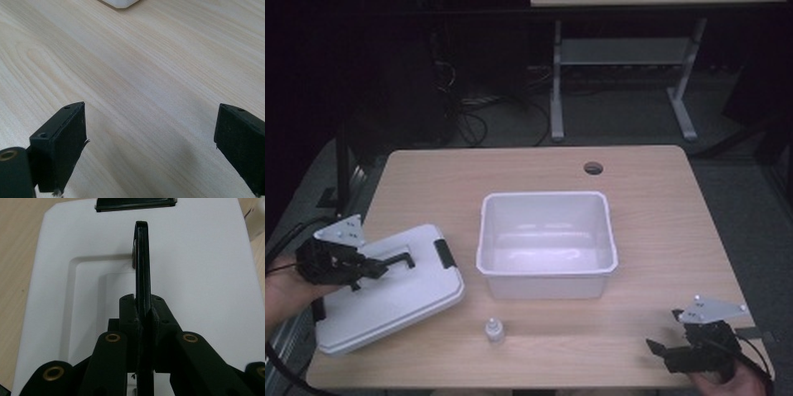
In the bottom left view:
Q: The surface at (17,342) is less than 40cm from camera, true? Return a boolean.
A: true
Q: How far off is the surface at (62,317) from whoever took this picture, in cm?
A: roughly 12.0cm
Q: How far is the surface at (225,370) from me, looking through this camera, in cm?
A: roughly 5.5cm
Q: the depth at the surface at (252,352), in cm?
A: roughly 10.3cm
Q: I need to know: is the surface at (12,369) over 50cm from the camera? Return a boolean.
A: false
